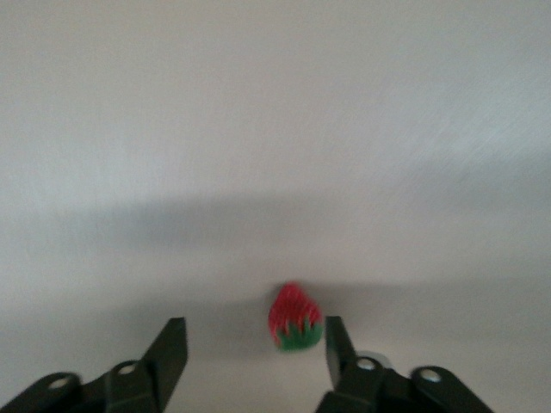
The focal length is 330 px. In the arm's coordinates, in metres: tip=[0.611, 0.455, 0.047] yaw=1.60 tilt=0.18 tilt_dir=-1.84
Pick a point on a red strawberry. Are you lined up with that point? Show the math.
Red strawberry: pixel (295, 320)
Spot straight below the gripper: (270, 301)
Offset right in the picture ≈ 0.017 m
Offset up in the picture ≈ -0.003 m
Picture right, in the arm's axes = (cos(yaw), sin(yaw)) = (cos(1.60), sin(1.60)) = (-0.029, 1.000)
Picture up, in the arm's axes = (-sin(yaw), cos(yaw)) = (-1.000, -0.029)
Move = offset right × picture right + offset up × picture up = 0.017 × (-0.029, 1.000) + (-0.003) × (-1.000, -0.029) = (0.003, 0.017) m
New position = tip + move = (0.611, 0.455) + (0.003, 0.017) = (0.614, 0.472) m
Distance to move = √(0.003² + 0.017²) = 0.017 m
Lined up (within 0.02 m)? 0.017 < 0.02, so yes
